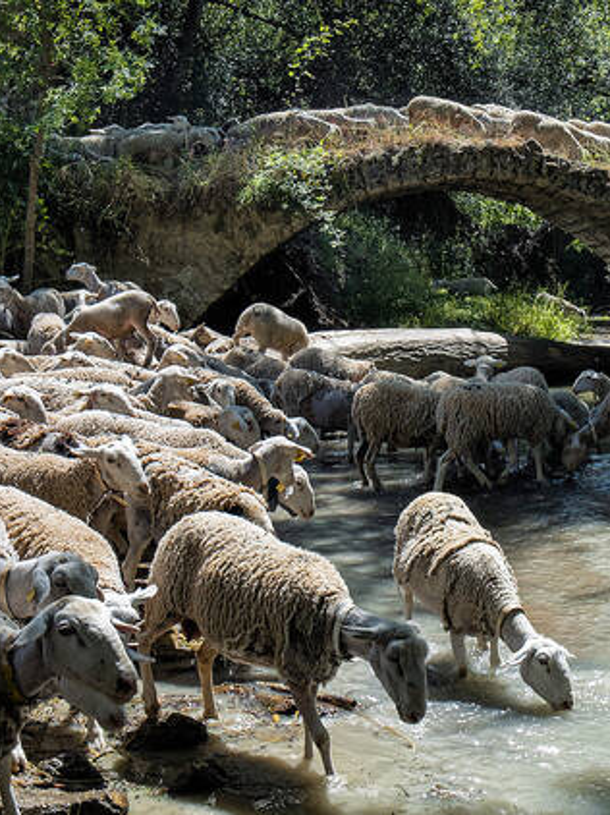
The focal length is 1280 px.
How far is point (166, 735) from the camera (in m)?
5.918
